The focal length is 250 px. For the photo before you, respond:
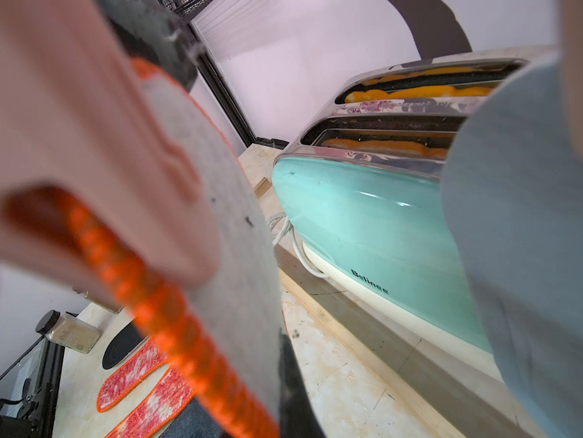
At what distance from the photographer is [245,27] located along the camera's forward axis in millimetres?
492

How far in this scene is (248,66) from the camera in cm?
57.5

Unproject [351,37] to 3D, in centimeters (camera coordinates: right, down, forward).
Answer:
(8.5, -24.6, 35.7)

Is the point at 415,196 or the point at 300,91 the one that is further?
the point at 300,91

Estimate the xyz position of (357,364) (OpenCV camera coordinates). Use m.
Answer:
(0.071, 0.149, 0.283)

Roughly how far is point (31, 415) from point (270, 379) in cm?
69.4

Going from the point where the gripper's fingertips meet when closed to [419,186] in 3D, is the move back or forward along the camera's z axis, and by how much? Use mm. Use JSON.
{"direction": "forward", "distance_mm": 59}

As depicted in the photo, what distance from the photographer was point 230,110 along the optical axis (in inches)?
29.22

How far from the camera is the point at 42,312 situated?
0.615 meters

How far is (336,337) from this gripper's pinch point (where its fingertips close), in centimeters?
22.5

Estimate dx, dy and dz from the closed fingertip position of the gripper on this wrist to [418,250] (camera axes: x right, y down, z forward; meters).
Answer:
(0.095, -0.028, 0.083)

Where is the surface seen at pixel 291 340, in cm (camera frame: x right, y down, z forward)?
(-0.2, 14.8, 32.9)

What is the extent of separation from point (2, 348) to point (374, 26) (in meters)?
1.070

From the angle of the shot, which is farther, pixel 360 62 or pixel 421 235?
pixel 360 62

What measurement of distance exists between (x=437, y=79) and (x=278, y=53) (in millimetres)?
358

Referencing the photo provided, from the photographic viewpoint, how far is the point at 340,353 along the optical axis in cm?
29.8

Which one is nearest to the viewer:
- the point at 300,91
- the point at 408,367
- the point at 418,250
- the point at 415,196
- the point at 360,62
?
the point at 415,196

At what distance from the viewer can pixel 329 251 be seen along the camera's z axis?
29.5cm

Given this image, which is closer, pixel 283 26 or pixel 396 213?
pixel 396 213

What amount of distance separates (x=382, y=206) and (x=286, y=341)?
0.124 m

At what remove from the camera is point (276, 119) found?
2.147 feet

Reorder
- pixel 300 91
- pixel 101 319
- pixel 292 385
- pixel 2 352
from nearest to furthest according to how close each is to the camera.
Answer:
pixel 292 385, pixel 300 91, pixel 101 319, pixel 2 352

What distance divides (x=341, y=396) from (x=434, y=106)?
0.888 ft

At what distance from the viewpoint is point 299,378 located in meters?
0.075

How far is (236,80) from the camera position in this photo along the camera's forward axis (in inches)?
26.06

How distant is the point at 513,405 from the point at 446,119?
221 millimetres

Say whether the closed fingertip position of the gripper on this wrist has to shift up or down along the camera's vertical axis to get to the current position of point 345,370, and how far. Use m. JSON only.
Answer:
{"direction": "down", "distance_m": 0.108}
